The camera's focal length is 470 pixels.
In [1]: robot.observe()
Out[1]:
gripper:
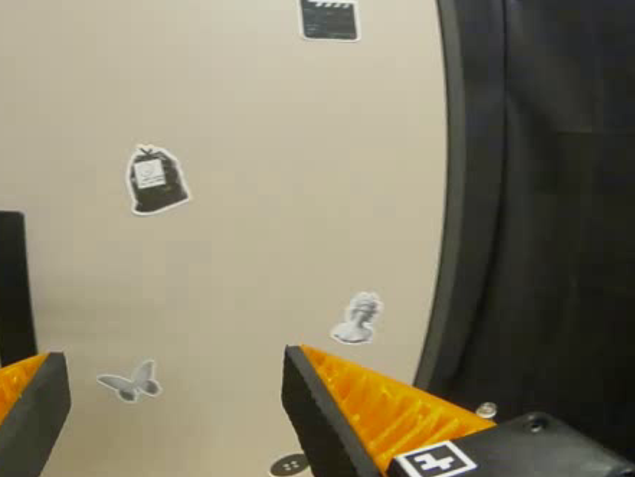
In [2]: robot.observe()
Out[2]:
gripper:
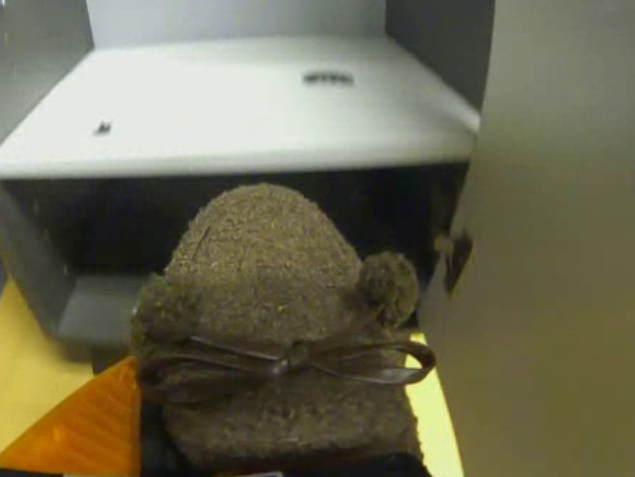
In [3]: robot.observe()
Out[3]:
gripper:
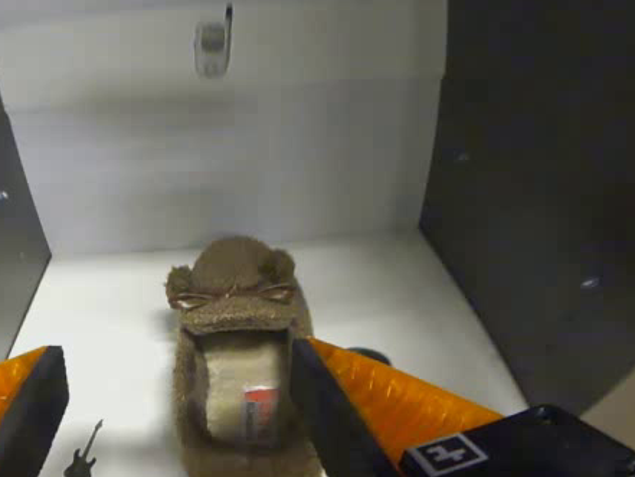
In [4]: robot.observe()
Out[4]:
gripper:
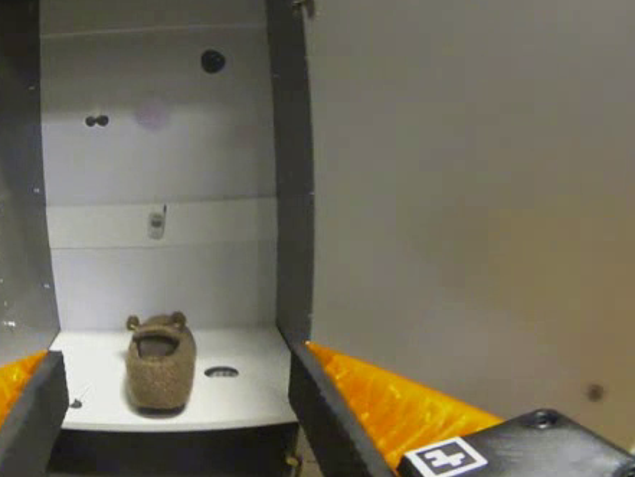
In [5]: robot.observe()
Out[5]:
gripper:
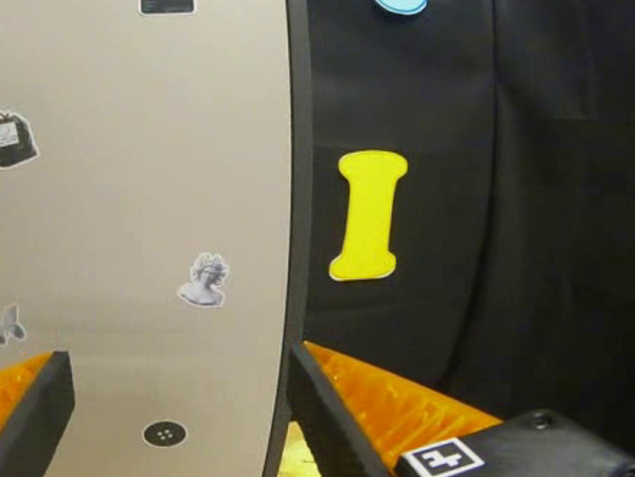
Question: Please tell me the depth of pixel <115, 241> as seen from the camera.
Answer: 35.1 cm

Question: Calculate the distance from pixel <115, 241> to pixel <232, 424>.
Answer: 23.2 cm

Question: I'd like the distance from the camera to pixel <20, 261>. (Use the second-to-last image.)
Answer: 50.6 cm

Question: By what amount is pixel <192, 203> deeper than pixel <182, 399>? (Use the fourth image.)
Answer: 18.7 cm

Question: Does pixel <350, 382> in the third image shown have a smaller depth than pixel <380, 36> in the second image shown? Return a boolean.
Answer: true

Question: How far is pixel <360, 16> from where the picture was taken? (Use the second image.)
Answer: 47.9 cm

